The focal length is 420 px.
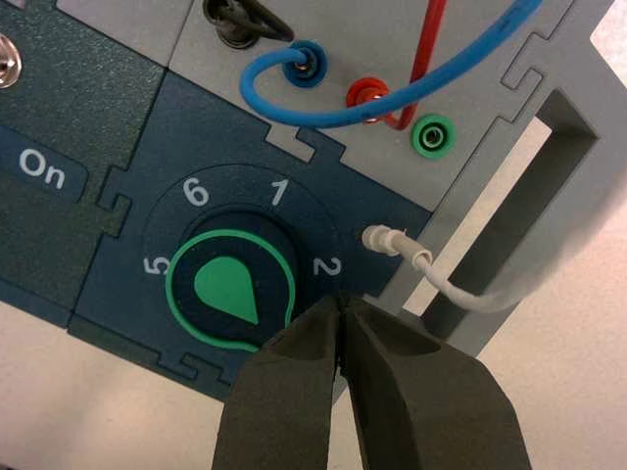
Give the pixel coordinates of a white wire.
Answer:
(465,299)

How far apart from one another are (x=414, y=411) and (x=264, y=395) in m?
0.026

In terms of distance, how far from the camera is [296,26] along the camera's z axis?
12.5 cm

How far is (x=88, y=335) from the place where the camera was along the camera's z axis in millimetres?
162

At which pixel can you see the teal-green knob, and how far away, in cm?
(232, 290), 13.0 cm

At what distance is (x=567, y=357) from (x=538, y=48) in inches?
8.38

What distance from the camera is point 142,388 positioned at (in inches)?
10.93

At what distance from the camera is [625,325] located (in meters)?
0.253

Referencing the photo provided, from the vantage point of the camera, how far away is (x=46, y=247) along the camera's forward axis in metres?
0.151

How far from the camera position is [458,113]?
0.132 m

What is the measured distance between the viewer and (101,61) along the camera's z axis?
5.09 inches

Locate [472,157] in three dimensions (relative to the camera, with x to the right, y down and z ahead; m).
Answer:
(0.052, -0.026, 0.136)

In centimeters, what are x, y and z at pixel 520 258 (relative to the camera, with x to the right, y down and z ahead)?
(7.4, 0.8, 14.7)

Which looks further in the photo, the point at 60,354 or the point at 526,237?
the point at 60,354

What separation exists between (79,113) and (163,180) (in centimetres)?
3.4

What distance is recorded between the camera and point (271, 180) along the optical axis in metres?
0.141

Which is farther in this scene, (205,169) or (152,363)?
(152,363)

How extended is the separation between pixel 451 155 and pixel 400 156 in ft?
0.055
